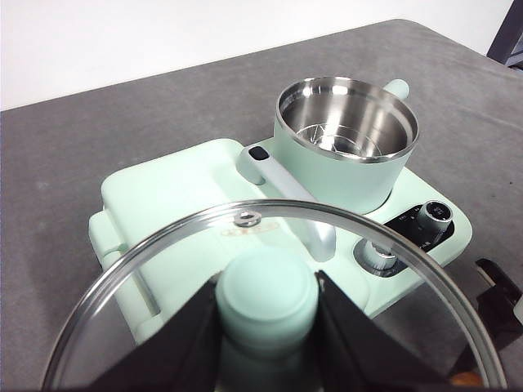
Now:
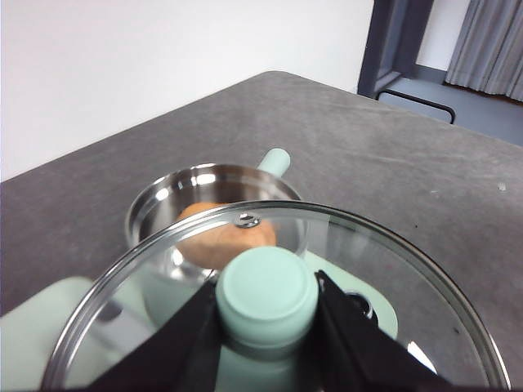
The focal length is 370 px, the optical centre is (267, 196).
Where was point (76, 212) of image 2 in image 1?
[219, 106]
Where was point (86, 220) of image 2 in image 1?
[226, 113]
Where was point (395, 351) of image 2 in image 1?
on the gripper
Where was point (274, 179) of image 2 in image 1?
[394, 99]
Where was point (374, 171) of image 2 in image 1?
[484, 128]
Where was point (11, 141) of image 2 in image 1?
[179, 40]
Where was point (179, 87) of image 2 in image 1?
[313, 20]
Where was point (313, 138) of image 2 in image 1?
[429, 88]
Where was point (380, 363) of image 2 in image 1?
on the gripper
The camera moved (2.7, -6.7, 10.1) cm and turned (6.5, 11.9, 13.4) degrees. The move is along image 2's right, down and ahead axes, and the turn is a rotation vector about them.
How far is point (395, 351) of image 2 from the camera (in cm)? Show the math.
In image 1: it moves with the camera, so can't triangulate
Depth ≈ 7.6 cm
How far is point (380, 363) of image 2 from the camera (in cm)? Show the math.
In image 1: it moves with the camera, so can't triangulate
Depth ≈ 7.2 cm
